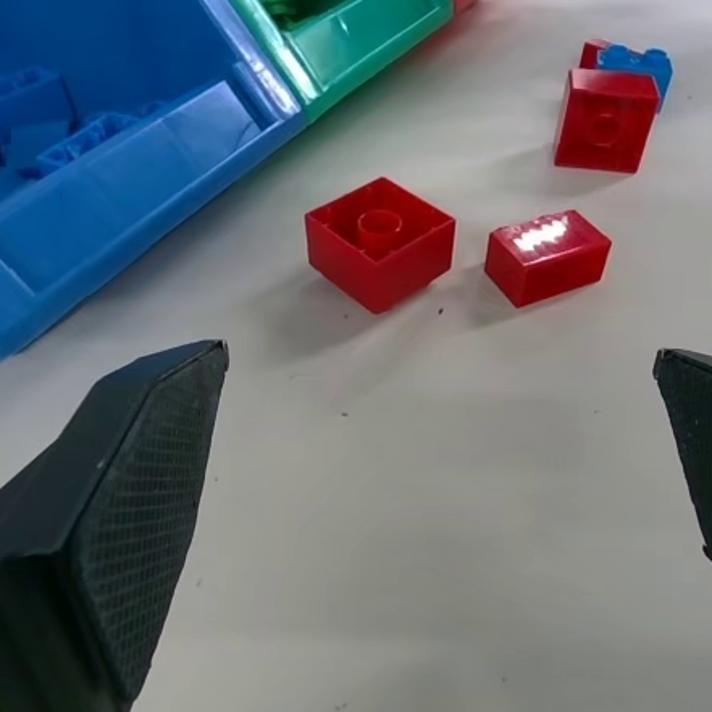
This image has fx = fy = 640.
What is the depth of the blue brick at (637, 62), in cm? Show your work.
True size ≈ 3.0 cm
Edges: (611, 45), (669, 84)
Size in pixels = √((669 - 611)² + (84 - 45)²) = 70 px
Distance = focal length × true size / size in pixels = 640 × 3.0 / 70 = 27.4 cm
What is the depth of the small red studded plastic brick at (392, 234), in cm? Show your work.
True size ≈ 3.9 cm
Edges: (326, 276), (435, 207)
Size in pixels = √((435 - 326)² + (276 - 207)²) = 129 px
Distance = focal length × true size / size in pixels = 640 × 3.9 / 129 = 19.3 cm
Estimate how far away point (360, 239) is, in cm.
18.9
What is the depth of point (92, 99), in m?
0.246
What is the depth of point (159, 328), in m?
0.188
